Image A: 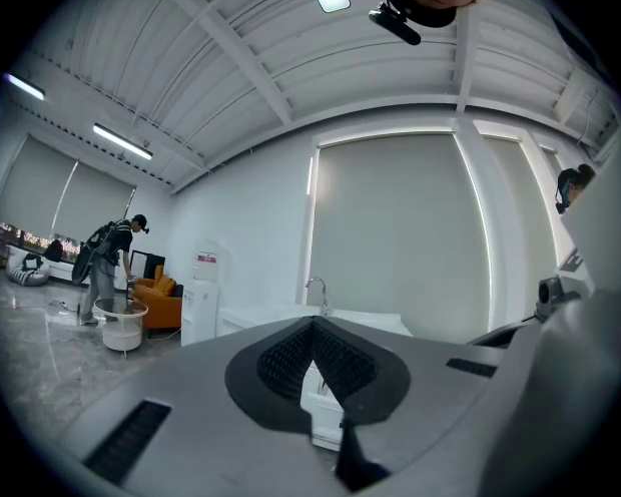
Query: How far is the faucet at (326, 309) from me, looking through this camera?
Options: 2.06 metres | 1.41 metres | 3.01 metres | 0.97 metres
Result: 0.97 metres
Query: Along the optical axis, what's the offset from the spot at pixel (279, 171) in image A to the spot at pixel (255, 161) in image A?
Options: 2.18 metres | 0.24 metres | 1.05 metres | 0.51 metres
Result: 0.24 metres
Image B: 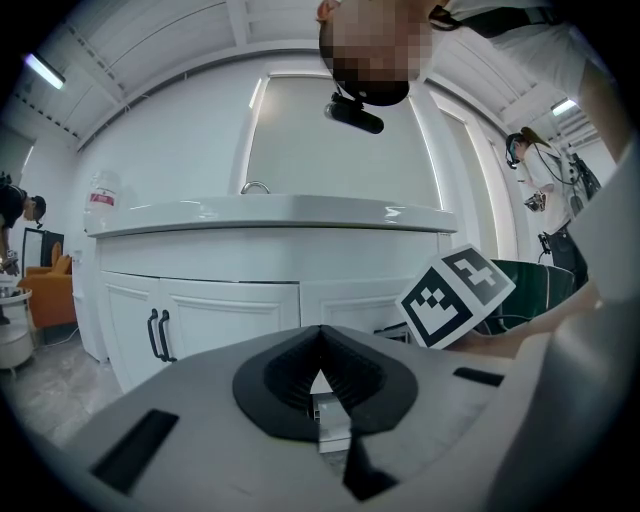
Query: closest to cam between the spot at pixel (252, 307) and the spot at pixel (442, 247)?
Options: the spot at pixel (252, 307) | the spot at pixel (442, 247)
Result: the spot at pixel (252, 307)
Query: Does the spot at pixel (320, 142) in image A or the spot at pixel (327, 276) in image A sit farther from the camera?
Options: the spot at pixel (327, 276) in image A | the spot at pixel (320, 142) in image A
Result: the spot at pixel (320, 142) in image A
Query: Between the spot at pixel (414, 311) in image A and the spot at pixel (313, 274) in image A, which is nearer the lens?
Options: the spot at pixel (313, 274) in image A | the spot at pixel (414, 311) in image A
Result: the spot at pixel (414, 311) in image A
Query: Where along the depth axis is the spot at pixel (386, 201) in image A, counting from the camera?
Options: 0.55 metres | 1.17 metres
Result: 1.17 metres
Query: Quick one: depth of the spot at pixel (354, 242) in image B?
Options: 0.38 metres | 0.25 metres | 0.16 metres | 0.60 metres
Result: 0.25 metres
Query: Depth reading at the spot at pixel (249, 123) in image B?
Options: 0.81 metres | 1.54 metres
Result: 0.81 metres
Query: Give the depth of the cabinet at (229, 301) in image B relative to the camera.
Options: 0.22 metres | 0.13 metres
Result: 0.22 metres
